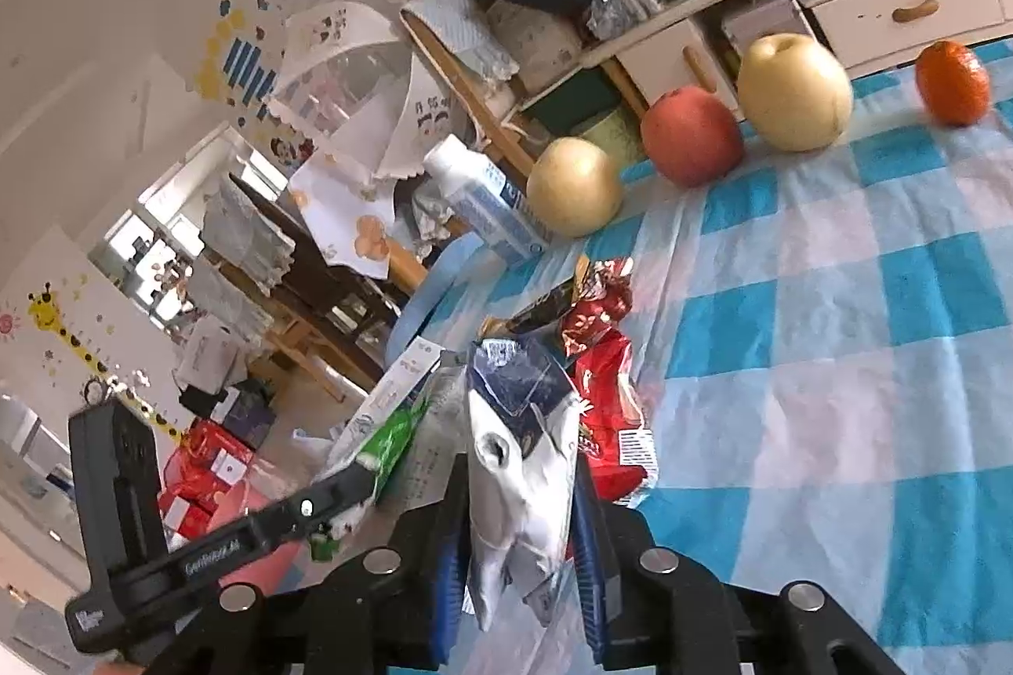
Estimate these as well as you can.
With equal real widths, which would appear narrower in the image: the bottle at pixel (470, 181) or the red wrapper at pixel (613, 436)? the bottle
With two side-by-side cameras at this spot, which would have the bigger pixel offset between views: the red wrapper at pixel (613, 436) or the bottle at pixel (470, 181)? the red wrapper
